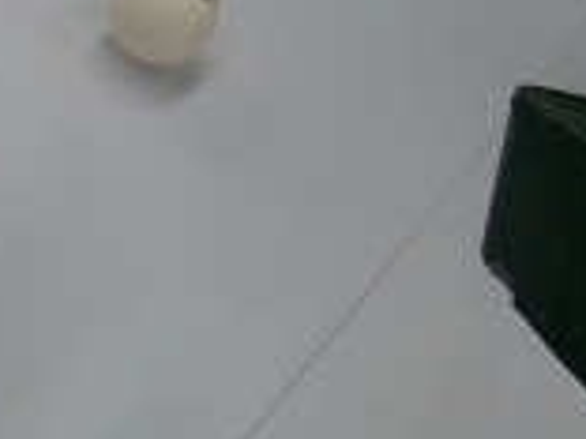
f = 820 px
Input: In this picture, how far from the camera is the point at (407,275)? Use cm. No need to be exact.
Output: approximately 29 centimeters
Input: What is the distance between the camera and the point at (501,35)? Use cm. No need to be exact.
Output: approximately 40 centimeters
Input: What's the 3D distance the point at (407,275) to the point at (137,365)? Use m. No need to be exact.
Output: approximately 0.10 meters
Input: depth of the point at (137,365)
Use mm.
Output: approximately 223 millimeters
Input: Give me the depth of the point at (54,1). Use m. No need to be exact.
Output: approximately 0.30 meters
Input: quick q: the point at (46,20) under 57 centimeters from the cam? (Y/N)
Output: Y
